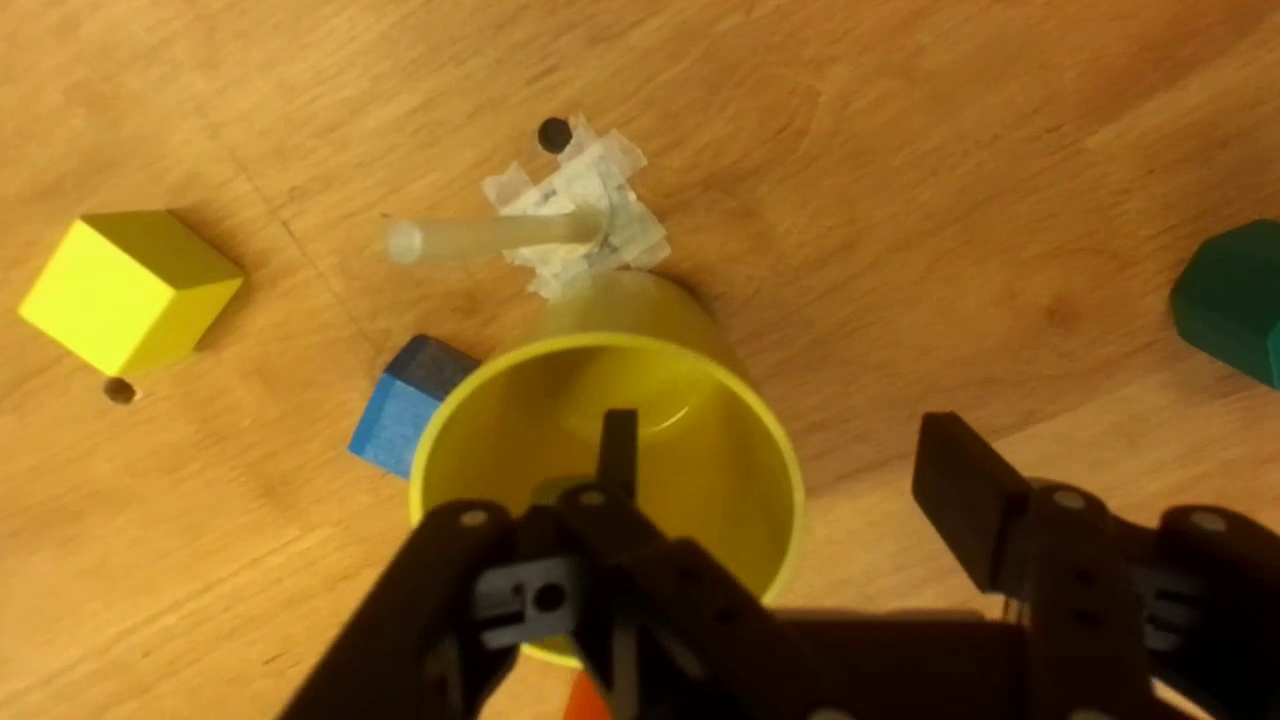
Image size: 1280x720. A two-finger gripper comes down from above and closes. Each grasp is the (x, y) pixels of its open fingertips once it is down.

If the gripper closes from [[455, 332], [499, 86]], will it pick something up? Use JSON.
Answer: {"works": true}

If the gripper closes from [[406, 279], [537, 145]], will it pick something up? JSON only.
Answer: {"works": true}

